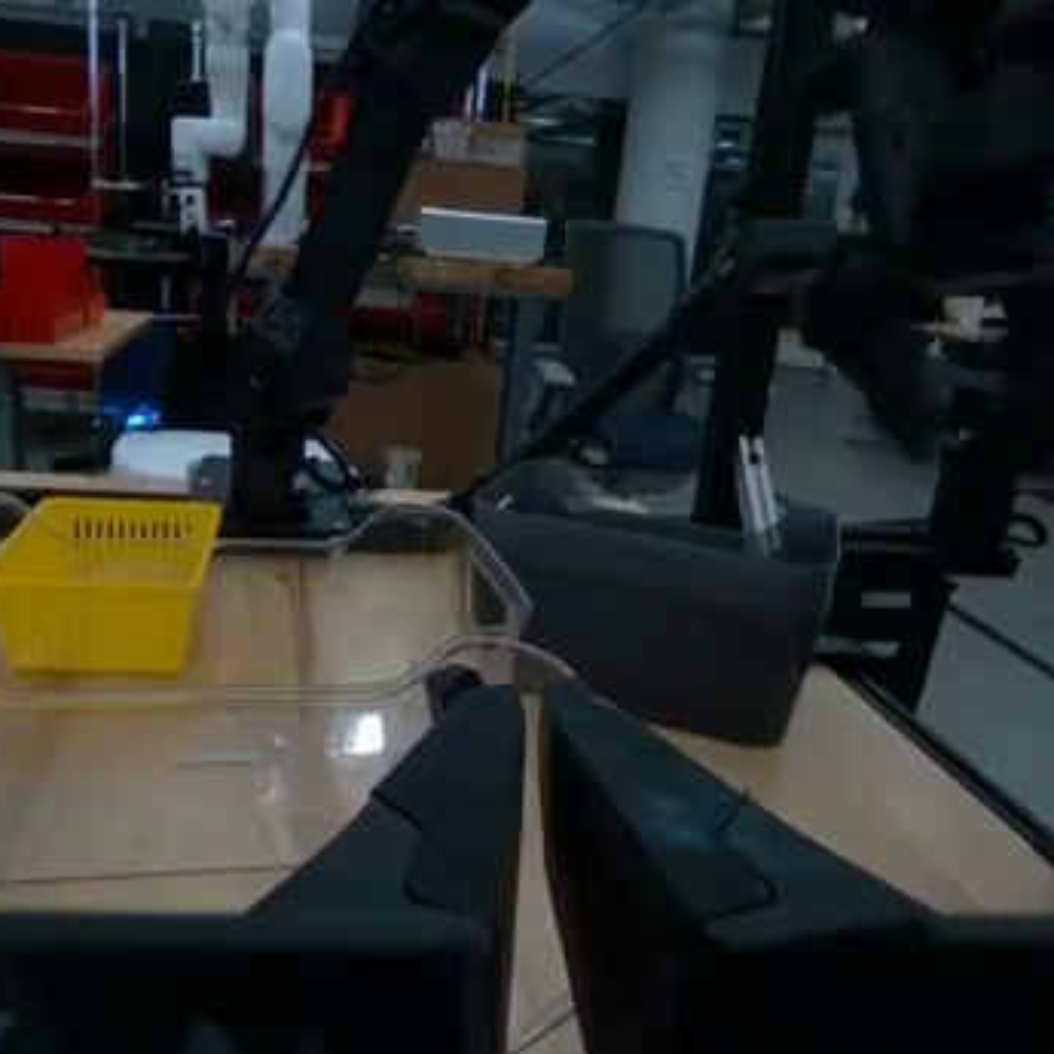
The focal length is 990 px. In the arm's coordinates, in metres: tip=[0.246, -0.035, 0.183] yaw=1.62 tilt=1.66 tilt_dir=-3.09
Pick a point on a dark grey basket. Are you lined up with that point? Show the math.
Dark grey basket: at (679, 621)
Spot straight below the gripper: below the picture
Gap right in the picture ≈ 0.124 m
Gap up in the picture ≈ 0.404 m
Picture right, in the arm's axes = (cos(yaw), sin(yaw)) = (cos(1.62), sin(1.62)) = (-0.049, 0.999)
Picture up, in the arm's axes = (-sin(yaw), cos(yaw)) = (-0.999, -0.049)
Move = gap right * picture right + gap up * picture up = 0.124 * (-0.049, 0.999) + 0.404 * (-0.999, -0.049) = (-0.410, 0.104) m
Target = tip + move = (0.246, -0.035) + (-0.410, 0.104) = (-0.164, 0.069) m
Length of the move = sqrt((-0.410)^2 + 0.104^2) = 0.423 m
Lined up (within 0.02 m)? 0.423 >= 0.02, so no
